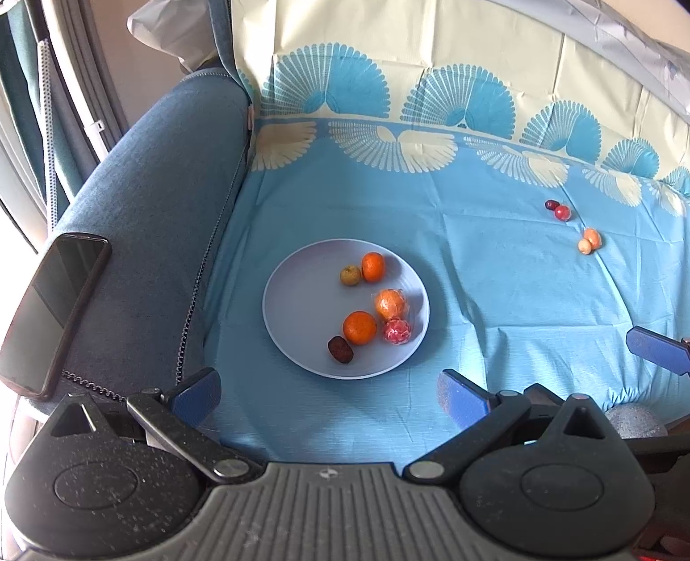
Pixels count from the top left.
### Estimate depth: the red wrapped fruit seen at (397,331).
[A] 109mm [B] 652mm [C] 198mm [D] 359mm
D

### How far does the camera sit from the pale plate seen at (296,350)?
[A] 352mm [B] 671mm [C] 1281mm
A

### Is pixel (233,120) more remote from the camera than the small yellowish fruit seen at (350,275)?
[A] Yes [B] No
A

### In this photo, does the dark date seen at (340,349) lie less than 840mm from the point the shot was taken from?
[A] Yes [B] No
A

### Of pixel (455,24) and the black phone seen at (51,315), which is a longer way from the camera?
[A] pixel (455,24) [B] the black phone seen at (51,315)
A

